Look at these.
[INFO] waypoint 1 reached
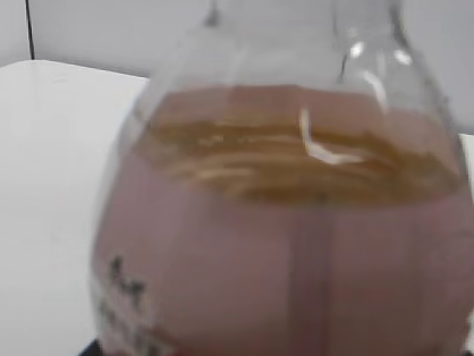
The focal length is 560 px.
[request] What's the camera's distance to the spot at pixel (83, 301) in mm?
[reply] 286 mm.
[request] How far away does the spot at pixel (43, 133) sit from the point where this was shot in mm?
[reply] 475 mm.
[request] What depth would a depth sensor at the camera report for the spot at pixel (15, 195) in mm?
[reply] 377 mm.
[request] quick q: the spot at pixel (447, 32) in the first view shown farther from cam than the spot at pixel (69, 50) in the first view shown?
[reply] No.
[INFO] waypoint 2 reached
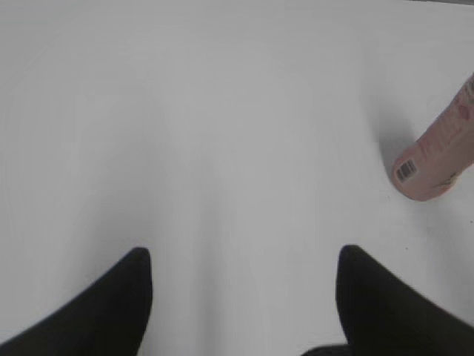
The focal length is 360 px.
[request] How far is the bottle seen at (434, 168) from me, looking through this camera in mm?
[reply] 380 mm.
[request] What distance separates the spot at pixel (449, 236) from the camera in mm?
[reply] 400 mm.
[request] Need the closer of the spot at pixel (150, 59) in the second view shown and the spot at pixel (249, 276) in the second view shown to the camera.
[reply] The spot at pixel (249, 276) in the second view shown.
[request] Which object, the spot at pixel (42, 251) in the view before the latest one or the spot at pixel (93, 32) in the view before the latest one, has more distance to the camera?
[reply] The spot at pixel (93, 32) in the view before the latest one.
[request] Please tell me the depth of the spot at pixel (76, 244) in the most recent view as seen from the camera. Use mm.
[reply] 353 mm.
